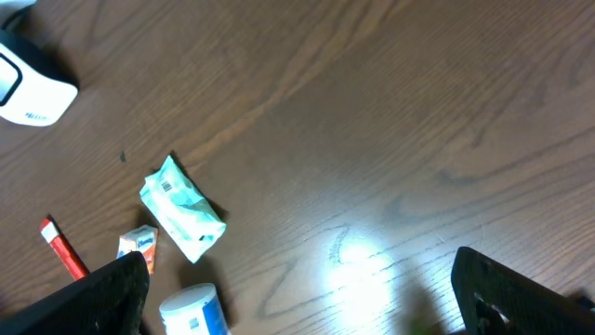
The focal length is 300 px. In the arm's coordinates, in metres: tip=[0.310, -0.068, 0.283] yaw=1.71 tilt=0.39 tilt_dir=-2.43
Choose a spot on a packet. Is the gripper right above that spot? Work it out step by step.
Packet: pixel (180, 208)
Going straight down, the gripper lands at: (346, 171)
Error right in the picture ≈ -0.221 m
Error up in the picture ≈ -0.055 m
Picture right, in the arm's axes = (cos(yaw), sin(yaw)) = (cos(1.71), sin(1.71)) = (-0.139, 0.990)
Picture up, in the arm's axes = (-sin(yaw), cos(yaw)) = (-0.990, -0.139)
Move = error right × picture right + error up × picture up = -0.221 × (-0.139, 0.990) + (-0.055) × (-0.990, -0.139) = (0.085, -0.211) m
New position = tip + move = (0.310, -0.068) + (0.085, -0.211) = (0.395, -0.279) m
Length of the move = √(0.085² + (-0.211)²) = 0.227 m
Lined up (within 0.02 m)? 0.227 ≥ 0.02, so no
